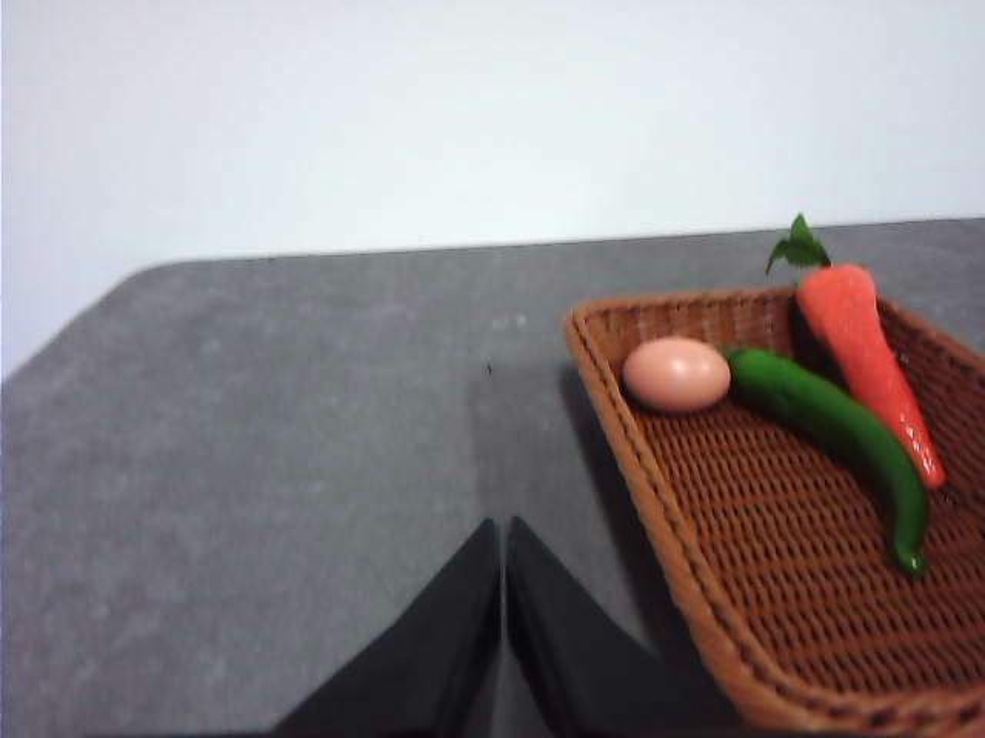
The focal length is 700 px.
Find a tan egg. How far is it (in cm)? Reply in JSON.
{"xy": [677, 375], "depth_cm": 38.9}
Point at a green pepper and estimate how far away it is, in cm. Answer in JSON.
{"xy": [841, 431], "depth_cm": 35.0}
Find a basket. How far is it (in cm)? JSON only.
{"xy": [739, 525], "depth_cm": 32.3}
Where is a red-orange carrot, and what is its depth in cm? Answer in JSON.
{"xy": [870, 362], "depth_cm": 37.2}
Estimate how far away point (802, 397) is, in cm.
37.0
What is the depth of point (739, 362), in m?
0.402
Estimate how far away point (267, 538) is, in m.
0.341
